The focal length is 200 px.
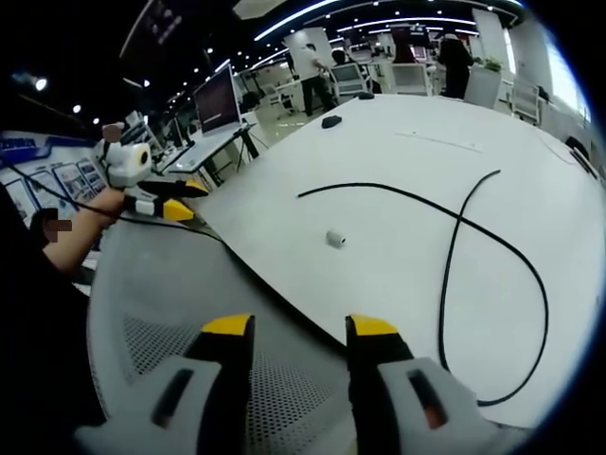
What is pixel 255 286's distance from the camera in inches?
13.29

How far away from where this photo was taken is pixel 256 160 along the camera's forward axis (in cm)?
70.9

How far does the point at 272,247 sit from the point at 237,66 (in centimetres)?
612.7

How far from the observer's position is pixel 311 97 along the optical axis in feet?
10.889

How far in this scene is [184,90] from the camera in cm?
371.9

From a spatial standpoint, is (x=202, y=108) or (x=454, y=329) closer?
(x=454, y=329)

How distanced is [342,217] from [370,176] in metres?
0.136

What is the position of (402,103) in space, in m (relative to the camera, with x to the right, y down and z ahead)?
(0.471, -0.599, 0.723)

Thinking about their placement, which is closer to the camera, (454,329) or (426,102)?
(454,329)

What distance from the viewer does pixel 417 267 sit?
24.9 cm

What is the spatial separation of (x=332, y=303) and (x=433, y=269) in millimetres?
152

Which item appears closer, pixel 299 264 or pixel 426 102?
pixel 299 264

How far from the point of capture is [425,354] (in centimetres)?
16.9

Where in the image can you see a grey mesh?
(285, 392)

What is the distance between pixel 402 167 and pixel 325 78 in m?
3.502

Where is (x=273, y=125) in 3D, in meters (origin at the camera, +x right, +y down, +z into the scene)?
(-0.701, -2.420, 4.147)

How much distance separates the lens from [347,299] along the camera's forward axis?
0.258 m

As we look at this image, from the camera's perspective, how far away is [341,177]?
0.450 meters
